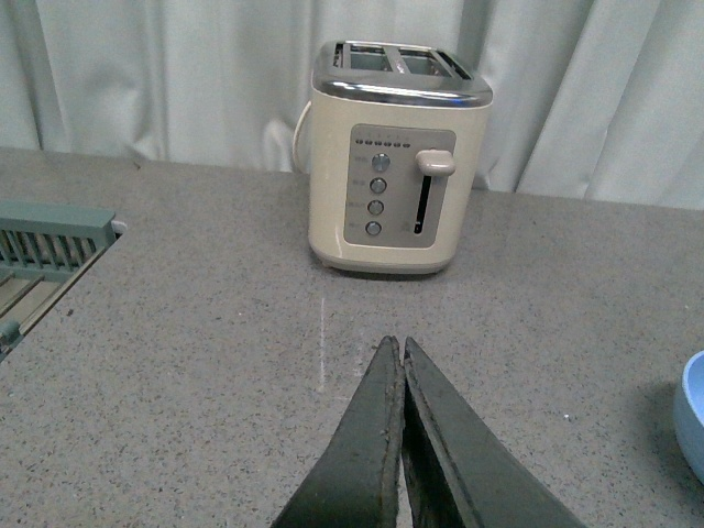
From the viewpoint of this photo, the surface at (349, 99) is 34.4 centimeters away.
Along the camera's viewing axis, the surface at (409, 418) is 8.1 centimeters out.
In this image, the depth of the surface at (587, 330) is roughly 40.7 centimeters.
